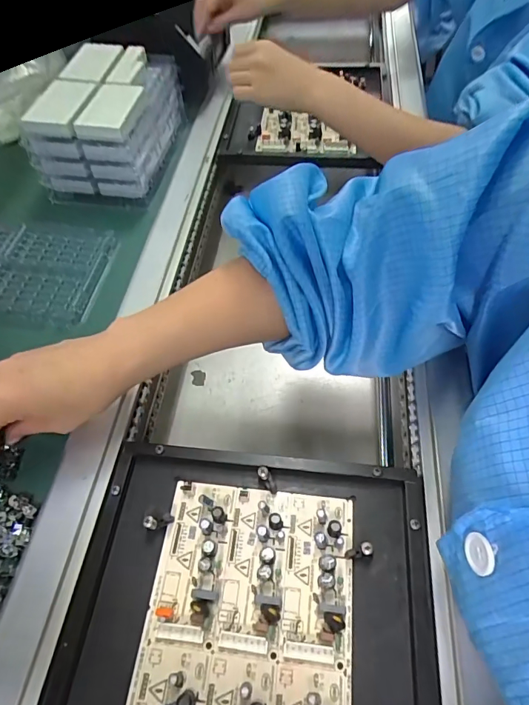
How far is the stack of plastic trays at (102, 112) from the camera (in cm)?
54.2
